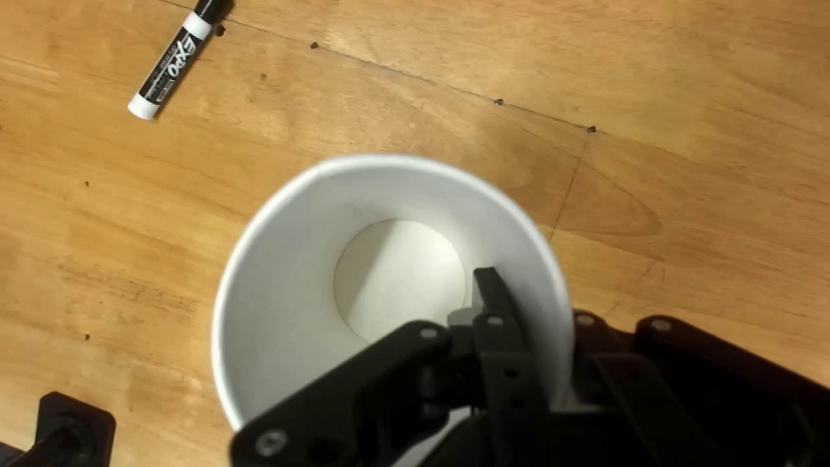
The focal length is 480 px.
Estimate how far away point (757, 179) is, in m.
0.33
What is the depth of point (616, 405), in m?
0.09
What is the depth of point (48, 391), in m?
0.46
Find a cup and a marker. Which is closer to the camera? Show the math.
Cup: at (364, 245), depth: about 21.2 cm
Marker: at (197, 26), depth: about 35.4 cm
Compare the depths: 21.2 < 35.4
Closer to the camera: cup
